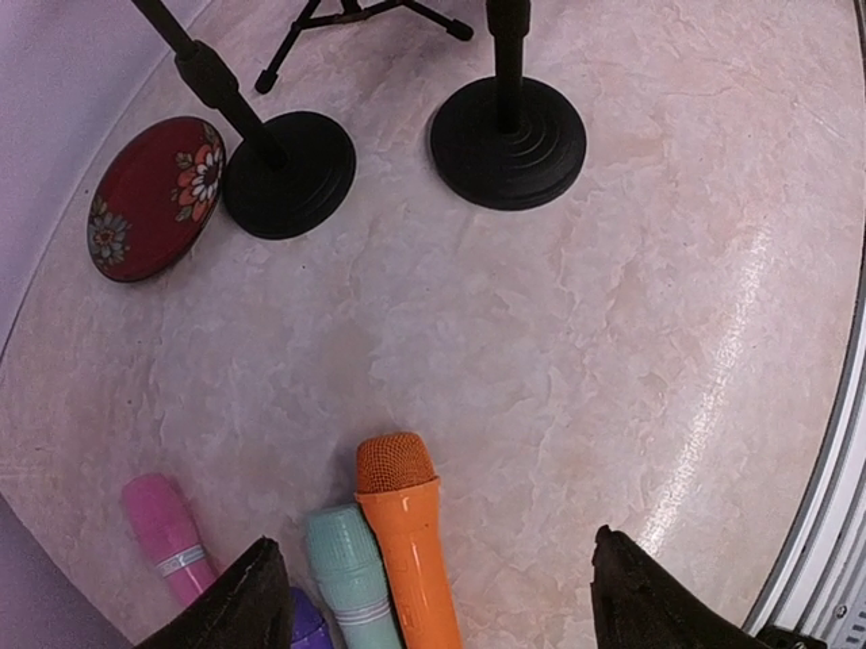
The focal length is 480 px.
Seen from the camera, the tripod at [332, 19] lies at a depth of 35.8 centimeters.
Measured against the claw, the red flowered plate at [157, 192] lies left.
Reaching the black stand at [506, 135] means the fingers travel 5.0 centimeters right, 6.8 centimeters up and 27.6 centimeters forward.
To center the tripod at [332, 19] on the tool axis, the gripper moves 9.0 centimeters left and 17.3 centimeters up.
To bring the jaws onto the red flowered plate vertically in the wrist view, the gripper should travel 3.3 centimeters up.
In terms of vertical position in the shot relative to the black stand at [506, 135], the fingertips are further down.
